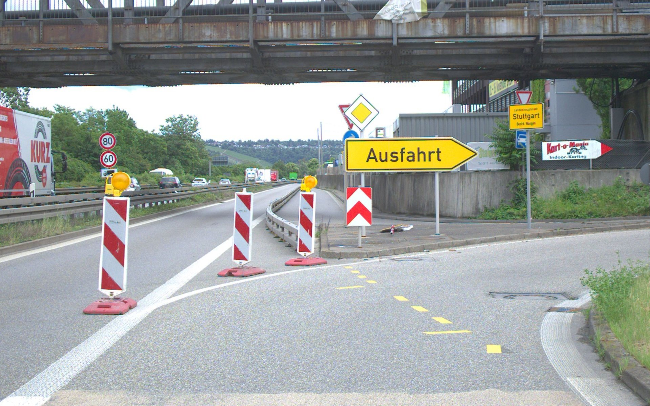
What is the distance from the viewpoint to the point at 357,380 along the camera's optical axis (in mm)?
8876

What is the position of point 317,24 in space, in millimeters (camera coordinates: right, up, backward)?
(-177, 6034, -40427)

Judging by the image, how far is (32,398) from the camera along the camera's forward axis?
8.05 metres

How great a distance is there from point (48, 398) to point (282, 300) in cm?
649

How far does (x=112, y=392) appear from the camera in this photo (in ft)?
27.3

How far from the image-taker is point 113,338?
431 inches

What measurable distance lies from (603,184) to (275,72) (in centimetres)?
1269

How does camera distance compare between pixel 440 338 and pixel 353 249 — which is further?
pixel 353 249

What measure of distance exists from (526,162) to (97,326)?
2937 centimetres

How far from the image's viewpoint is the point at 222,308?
13608mm

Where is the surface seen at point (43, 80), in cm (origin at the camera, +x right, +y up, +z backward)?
(-1129, 477, -4682)

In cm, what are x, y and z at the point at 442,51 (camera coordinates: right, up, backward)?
(459, 562, -4452)

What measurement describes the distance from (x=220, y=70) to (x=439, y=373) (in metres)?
34.8

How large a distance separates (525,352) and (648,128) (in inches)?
1400

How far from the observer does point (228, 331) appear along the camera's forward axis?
11488 mm

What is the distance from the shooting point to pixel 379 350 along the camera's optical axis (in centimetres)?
1041

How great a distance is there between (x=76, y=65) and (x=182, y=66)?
4072 millimetres

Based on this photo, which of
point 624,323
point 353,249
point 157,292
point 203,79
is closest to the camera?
point 624,323

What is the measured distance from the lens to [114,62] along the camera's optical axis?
4358 cm

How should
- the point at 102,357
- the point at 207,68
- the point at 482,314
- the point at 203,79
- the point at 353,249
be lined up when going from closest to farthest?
1. the point at 102,357
2. the point at 482,314
3. the point at 353,249
4. the point at 207,68
5. the point at 203,79

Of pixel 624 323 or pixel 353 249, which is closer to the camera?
pixel 624 323

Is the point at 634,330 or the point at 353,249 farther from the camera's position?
the point at 353,249

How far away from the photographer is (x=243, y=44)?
138 feet
